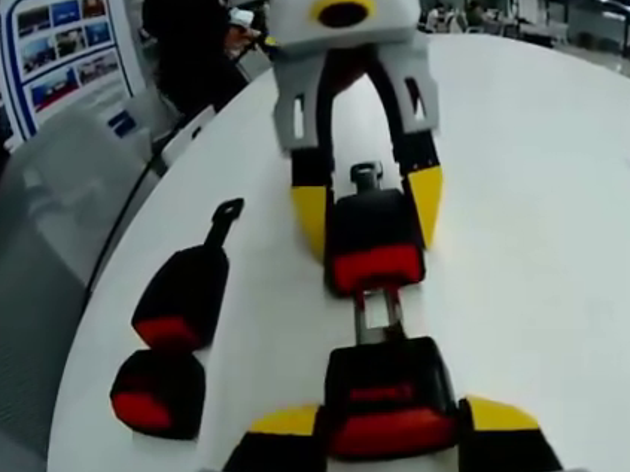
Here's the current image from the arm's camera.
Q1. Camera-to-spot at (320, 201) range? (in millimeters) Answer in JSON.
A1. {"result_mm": 184}

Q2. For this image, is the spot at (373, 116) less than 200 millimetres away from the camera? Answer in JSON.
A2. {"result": false}

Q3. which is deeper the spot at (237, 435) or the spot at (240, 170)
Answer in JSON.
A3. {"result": "spot at (240, 170)"}

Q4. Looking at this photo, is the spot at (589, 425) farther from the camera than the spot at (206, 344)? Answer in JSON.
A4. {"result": false}

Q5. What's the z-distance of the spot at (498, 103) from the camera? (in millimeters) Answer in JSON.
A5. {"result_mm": 366}

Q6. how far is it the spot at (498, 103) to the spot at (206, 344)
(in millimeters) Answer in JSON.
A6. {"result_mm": 453}

